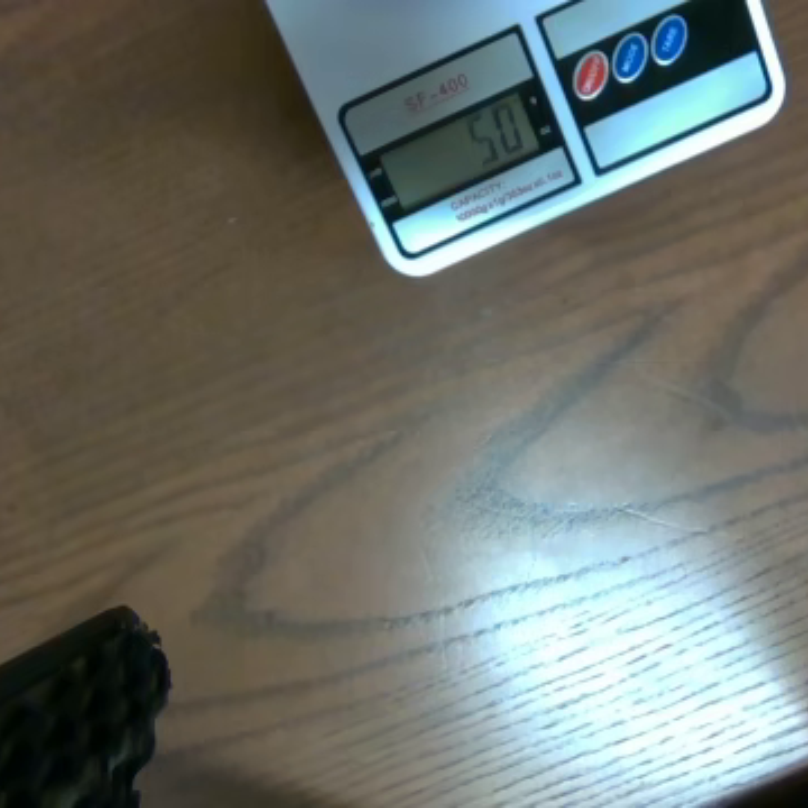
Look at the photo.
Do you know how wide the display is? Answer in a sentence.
Measured across, the display comes to 2.0 centimetres.
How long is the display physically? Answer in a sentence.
Taking its longest dimension, the display measures about 5.1 centimetres.
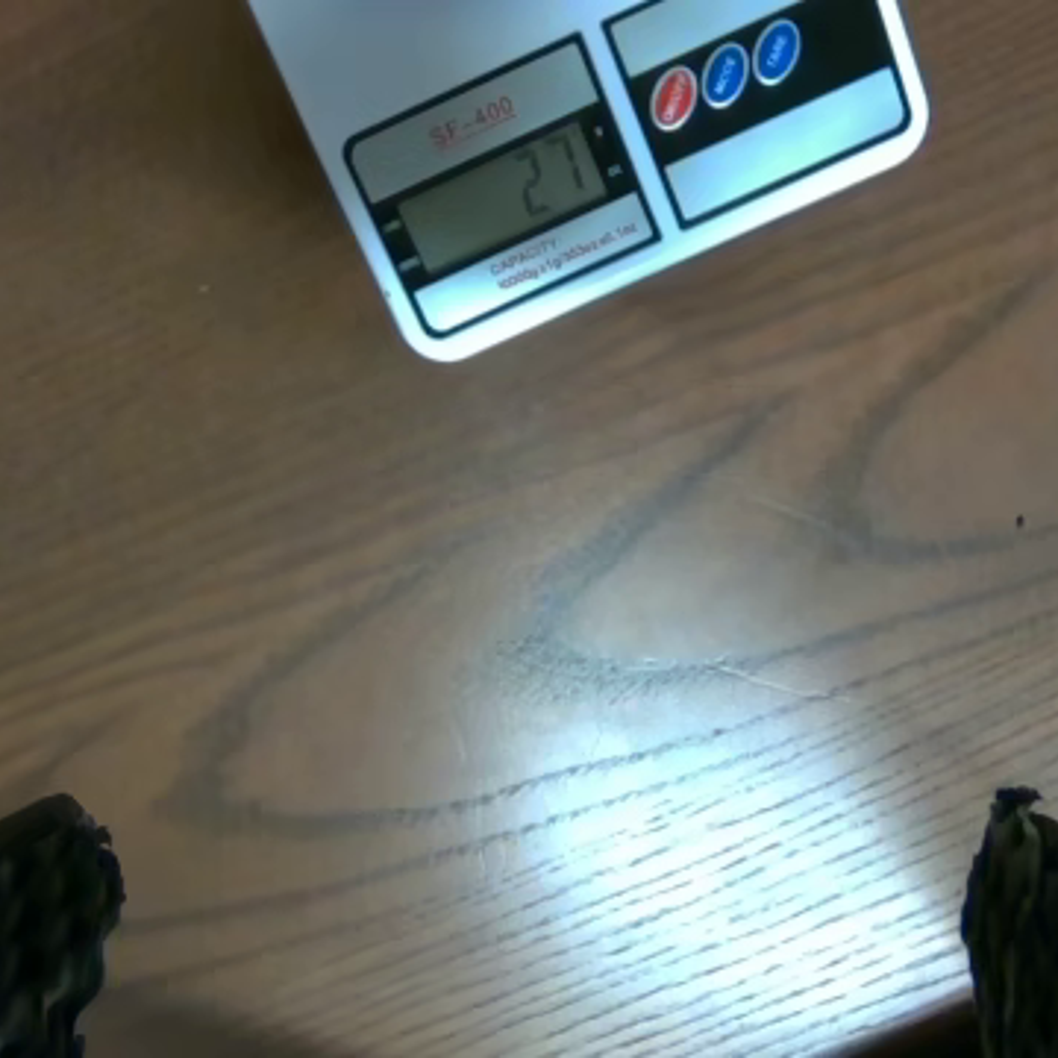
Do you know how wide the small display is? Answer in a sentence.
Measured across, the small display comes to 1.9 centimetres.
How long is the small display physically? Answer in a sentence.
Taking its longest dimension, the small display measures about 5.0 centimetres.
